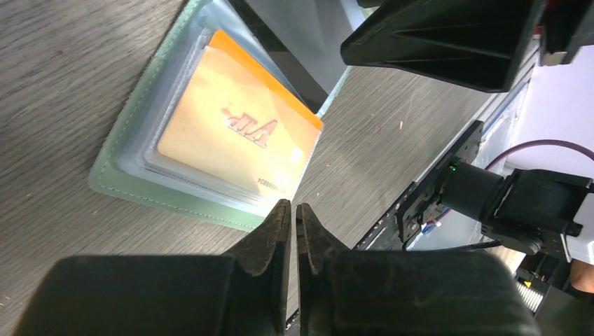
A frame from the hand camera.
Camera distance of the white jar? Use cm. There isn't a white jar in this view.
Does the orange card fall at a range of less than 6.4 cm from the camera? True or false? false
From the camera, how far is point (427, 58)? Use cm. 14.8 cm
